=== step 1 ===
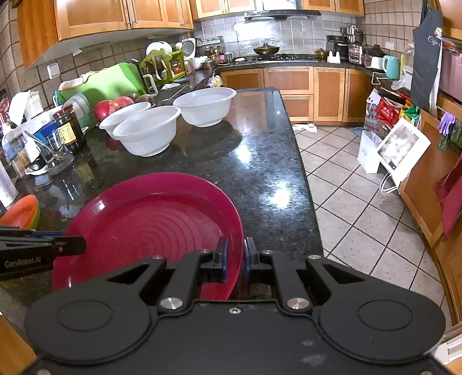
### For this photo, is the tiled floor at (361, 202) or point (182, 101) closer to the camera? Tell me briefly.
point (182, 101)

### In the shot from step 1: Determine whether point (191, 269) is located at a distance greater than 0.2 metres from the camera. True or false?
false

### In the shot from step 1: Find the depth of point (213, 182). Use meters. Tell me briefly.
Point (213, 182) sits about 0.268 metres away.

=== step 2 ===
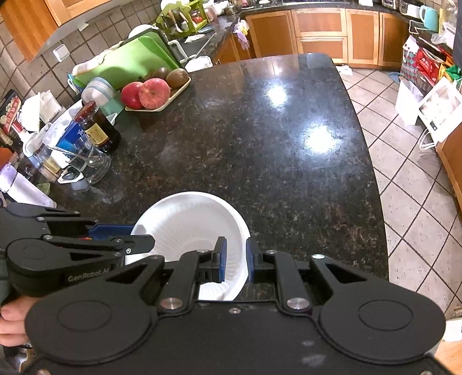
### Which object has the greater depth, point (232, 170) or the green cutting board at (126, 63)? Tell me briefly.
Looks like the green cutting board at (126, 63).

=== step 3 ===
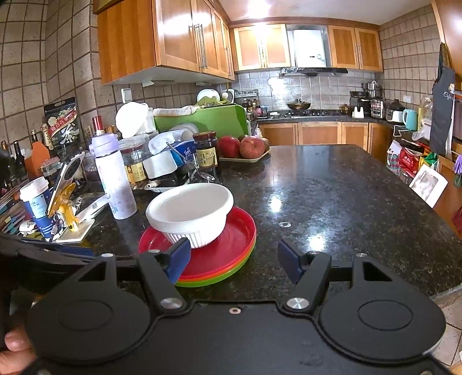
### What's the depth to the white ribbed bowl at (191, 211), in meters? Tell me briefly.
0.348 metres.

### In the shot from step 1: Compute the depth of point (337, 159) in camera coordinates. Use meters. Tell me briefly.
Close to 1.987 metres.

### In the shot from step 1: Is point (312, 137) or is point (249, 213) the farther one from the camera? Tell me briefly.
The more distant is point (312, 137).

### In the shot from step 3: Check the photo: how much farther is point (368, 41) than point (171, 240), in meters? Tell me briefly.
1.788 metres behind.

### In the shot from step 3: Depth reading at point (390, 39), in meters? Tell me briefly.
Looks like 1.743 metres.

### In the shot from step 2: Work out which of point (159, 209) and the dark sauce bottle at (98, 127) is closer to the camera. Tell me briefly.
Point (159, 209) is closest.

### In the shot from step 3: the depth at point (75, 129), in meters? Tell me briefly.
It's 0.838 metres away.

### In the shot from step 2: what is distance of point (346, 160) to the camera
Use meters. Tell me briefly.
0.271 metres, roughly.

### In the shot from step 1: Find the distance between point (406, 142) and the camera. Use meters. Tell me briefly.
Somewhere near 1.034 metres.

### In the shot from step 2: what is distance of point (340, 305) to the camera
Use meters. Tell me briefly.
Point (340, 305) sits about 0.051 metres away.

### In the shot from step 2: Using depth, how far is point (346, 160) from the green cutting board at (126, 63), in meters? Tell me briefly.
Roughly 0.687 metres.

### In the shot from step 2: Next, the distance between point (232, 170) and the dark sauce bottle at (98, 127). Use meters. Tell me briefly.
Approximately 0.342 metres.

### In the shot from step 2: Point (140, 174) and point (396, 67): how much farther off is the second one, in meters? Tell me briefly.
Approximately 1.397 metres.

